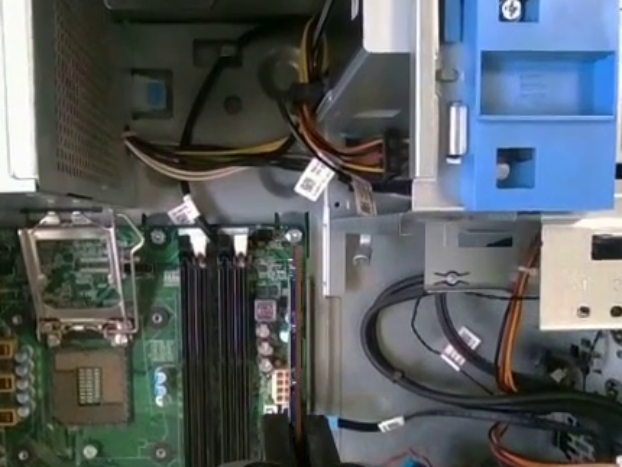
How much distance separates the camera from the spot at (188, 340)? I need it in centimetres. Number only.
30
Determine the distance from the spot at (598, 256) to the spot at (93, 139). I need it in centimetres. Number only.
18
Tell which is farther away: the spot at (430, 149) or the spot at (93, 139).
spot at (93, 139)
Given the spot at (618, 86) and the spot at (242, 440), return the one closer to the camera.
spot at (618, 86)
